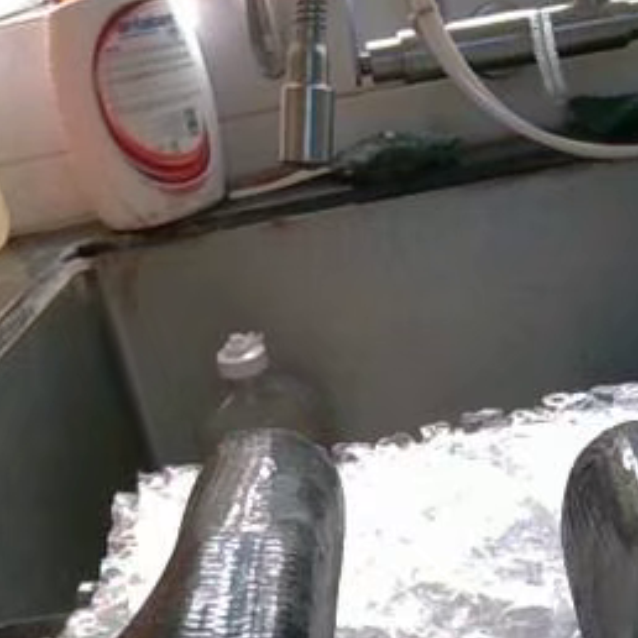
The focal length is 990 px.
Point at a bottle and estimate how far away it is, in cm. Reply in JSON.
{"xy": [137, 107], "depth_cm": 55.5}
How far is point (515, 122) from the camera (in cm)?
54.8
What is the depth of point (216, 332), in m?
0.60
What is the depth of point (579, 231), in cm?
58.9
